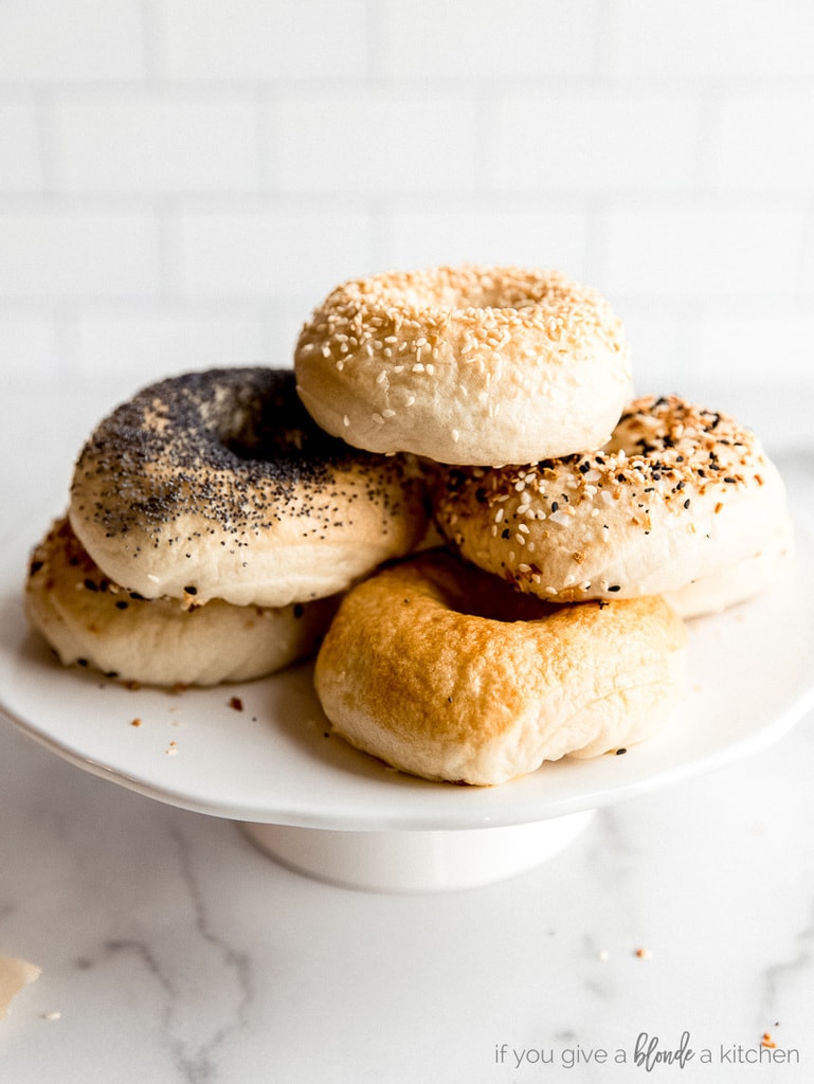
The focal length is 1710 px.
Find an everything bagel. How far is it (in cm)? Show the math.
Location: (630, 512)
Edges: (438, 523), (785, 506)
Apparent size = √((785 - 438)² + (523 - 506)²) = 347 px
Actual size ≈ 10.2 cm
Distance from the camera = focal length × actual size / apparent size = 1710 × 10.2 / 347 = 50.3 cm
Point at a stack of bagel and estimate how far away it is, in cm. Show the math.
Location: (421, 527)
Edges: (37, 548), (784, 516)
Apparent size = √((784 - 37)² + (548 - 516)²) = 748 px
Actual size ≈ 21.9 cm
Distance from the camera = focal length × actual size / apparent size = 1710 × 21.9 / 748 = 50.1 cm
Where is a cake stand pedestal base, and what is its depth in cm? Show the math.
Location: (418, 852)
Edges: (266, 852), (588, 823)
Apparent size = √((588 - 266)² + (852 - 823)²) = 323 px
Actual size ≈ 9.5 cm
Distance from the camera = focal length × actual size / apparent size = 1710 × 9.5 / 323 = 50.3 cm
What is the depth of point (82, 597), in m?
0.521
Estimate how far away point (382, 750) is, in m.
0.469
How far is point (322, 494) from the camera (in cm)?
51.5
